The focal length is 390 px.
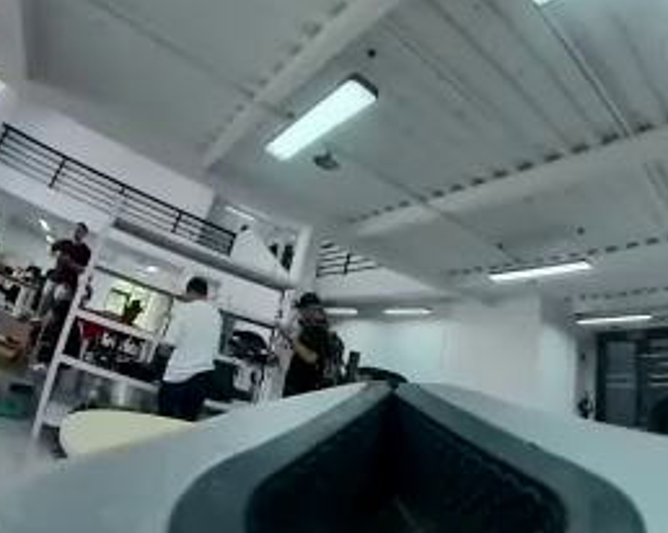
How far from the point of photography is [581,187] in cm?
288.4

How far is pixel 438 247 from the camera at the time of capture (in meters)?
4.939

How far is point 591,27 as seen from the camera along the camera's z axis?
149.3cm

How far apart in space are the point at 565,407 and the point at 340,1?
6.684 metres

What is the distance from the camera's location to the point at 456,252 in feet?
16.276

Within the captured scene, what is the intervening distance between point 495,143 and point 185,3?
93.17 inches

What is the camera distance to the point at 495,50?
6.025 ft

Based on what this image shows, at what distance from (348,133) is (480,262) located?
3.067 m

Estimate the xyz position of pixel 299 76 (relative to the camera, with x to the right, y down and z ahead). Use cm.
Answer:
(-23.9, -117.0, 224.3)

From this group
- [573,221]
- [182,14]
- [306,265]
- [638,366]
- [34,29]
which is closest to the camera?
[182,14]

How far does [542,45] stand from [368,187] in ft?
7.543

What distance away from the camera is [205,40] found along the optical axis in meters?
2.315

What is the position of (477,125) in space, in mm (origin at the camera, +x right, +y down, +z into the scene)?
(1013, -984, 2512)

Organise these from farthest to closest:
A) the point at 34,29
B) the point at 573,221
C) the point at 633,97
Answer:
1. the point at 573,221
2. the point at 34,29
3. the point at 633,97

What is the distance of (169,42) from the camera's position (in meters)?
2.417

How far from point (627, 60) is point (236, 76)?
2.582m

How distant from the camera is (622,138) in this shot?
2.175m

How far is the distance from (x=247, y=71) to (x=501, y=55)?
1.727 metres

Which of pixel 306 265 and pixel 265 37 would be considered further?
pixel 306 265

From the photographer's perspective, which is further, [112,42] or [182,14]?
[112,42]

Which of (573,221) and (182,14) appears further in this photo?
(573,221)

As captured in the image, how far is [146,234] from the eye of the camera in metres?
3.300

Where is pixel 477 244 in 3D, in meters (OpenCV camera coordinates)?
(1.748, -0.237, 4.576)
